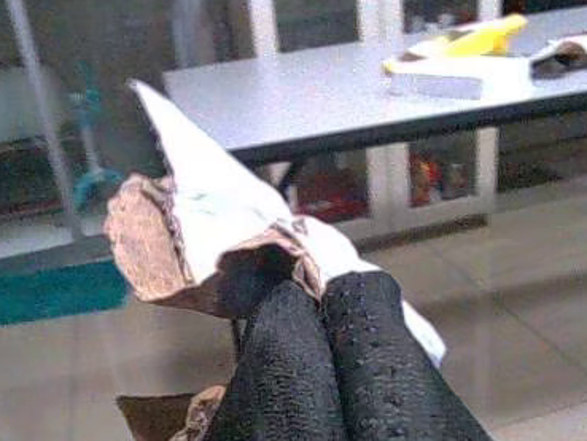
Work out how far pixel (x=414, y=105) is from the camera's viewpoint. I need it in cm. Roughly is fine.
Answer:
85 cm
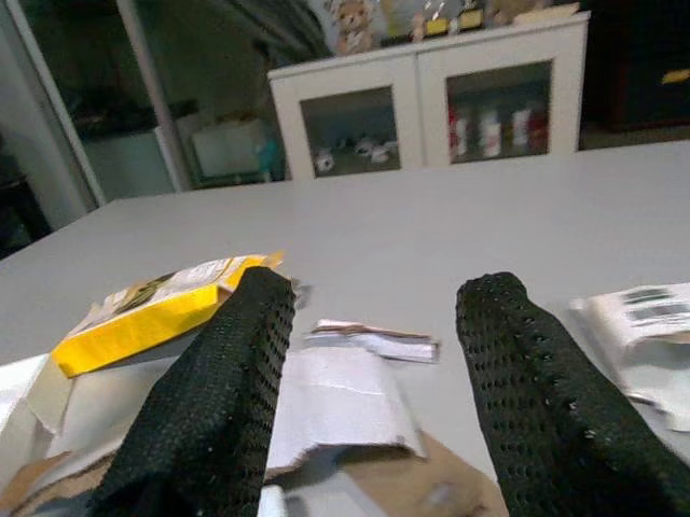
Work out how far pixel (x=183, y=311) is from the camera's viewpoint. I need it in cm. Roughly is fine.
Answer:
35 cm
